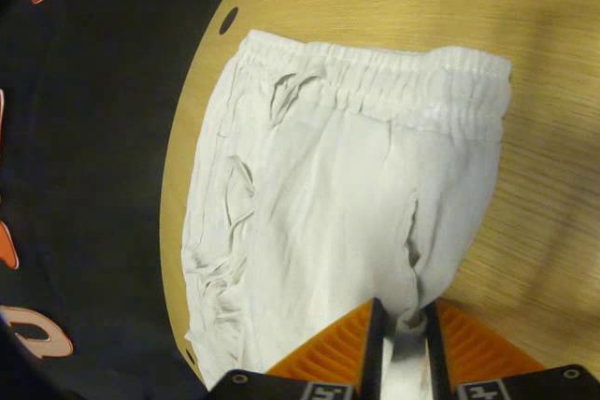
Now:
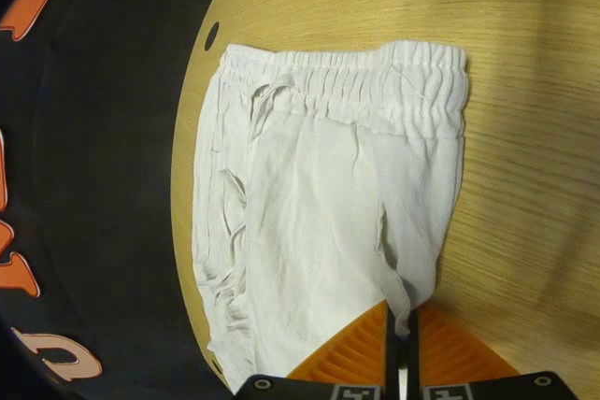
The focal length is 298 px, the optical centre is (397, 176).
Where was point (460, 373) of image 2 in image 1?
[489, 369]
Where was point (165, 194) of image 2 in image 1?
[158, 177]
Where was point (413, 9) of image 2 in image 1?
[457, 19]
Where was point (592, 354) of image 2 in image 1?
[593, 355]
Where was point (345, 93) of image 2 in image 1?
[384, 91]
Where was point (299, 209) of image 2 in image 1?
[316, 204]
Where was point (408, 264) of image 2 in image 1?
[432, 262]
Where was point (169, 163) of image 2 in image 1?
[166, 145]
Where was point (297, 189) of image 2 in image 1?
[317, 183]
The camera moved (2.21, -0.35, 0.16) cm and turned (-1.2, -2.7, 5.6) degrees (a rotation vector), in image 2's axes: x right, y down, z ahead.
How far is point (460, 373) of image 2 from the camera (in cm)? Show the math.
In image 1: (489, 369)
Lens distortion: too large to triangulate
Estimated depth: about 7.6 cm
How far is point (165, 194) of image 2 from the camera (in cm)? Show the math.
In image 1: (158, 177)
Lens distortion: too large to triangulate
Estimated depth: about 49.6 cm
